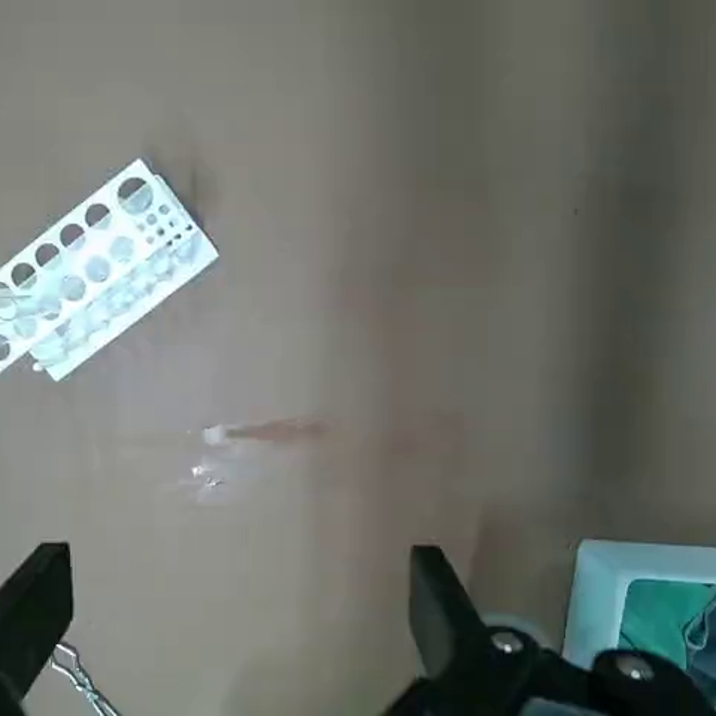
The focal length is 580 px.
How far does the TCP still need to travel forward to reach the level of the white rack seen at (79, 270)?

about 35.7 centimetres

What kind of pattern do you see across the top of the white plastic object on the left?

Rows of round holes

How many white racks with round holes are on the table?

There is one white rack with round holes.

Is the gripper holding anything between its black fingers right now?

No, nothing

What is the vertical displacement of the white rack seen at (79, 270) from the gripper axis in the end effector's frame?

up: 8.9 centimetres

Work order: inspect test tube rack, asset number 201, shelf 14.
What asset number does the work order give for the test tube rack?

201

